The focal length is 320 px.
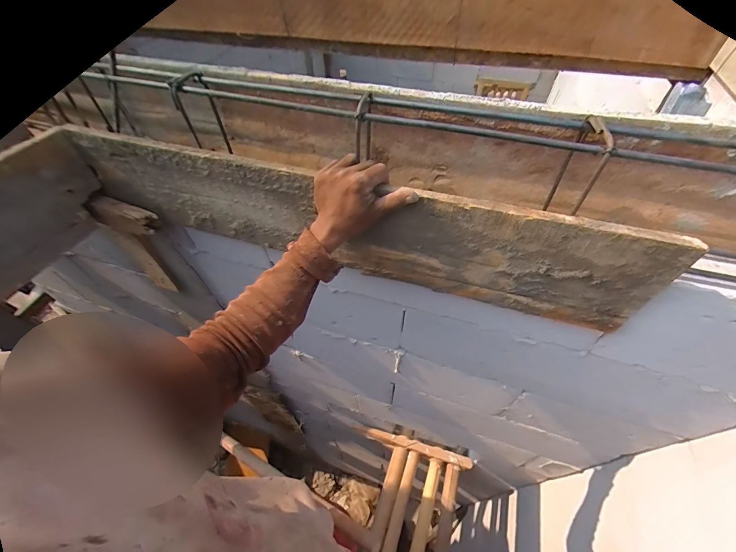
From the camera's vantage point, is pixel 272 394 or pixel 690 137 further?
pixel 272 394

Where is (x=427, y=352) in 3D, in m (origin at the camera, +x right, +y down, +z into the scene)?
(0.135, 0.175, 0.728)

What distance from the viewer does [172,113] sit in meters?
0.53

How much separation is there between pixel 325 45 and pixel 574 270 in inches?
44.92

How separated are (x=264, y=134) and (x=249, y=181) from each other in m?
0.11

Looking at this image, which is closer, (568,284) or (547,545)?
(568,284)

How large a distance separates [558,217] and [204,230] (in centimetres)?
58.4

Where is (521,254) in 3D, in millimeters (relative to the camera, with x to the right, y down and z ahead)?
(196, -27, 407)

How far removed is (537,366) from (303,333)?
0.56 metres

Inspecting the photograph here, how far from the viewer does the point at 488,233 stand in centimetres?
40.2

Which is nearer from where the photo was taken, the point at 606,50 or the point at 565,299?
the point at 565,299

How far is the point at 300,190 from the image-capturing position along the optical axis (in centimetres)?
45.0

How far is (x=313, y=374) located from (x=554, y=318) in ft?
2.67

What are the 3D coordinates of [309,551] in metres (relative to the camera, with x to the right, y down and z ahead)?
(-0.065, 0.307, 0.355)

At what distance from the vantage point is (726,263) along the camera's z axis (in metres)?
0.41

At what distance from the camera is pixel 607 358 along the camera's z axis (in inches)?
21.07

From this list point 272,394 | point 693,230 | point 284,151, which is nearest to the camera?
point 693,230

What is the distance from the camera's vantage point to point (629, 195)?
411 mm

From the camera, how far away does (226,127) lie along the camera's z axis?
0.53 meters

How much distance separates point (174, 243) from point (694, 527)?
1170 mm

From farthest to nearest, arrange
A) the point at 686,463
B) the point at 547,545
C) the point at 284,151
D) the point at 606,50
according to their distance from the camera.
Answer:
the point at 547,545
the point at 606,50
the point at 686,463
the point at 284,151

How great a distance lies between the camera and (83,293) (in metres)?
1.32

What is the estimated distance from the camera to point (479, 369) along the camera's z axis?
0.69m
